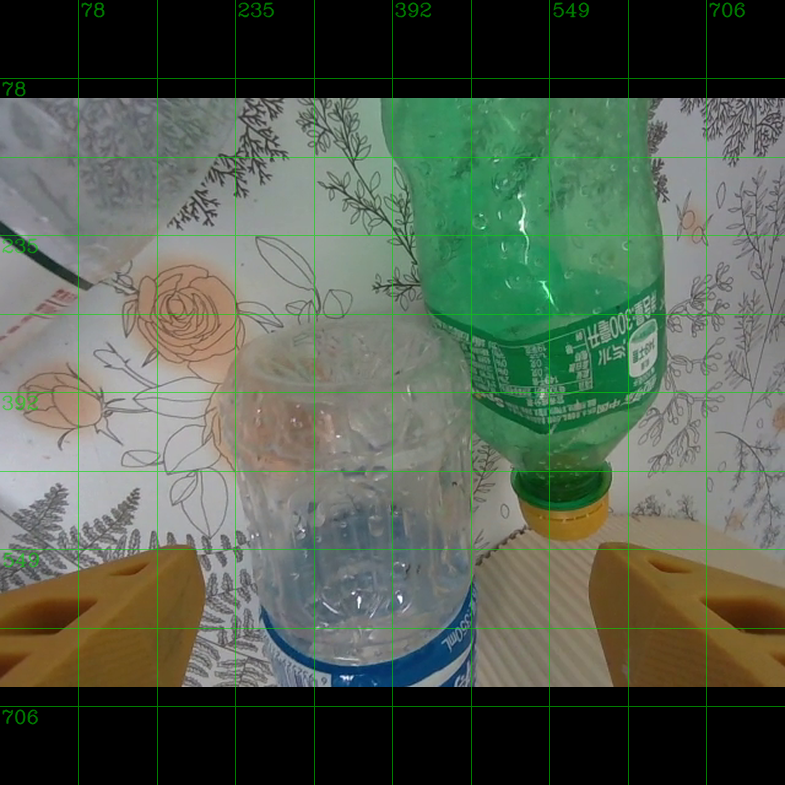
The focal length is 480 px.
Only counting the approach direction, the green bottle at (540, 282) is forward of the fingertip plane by 3.5 centimeters.
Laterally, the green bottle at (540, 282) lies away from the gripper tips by 3.1 centimeters to the right.
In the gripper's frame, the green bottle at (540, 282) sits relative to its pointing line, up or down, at 4.7 centimeters up.
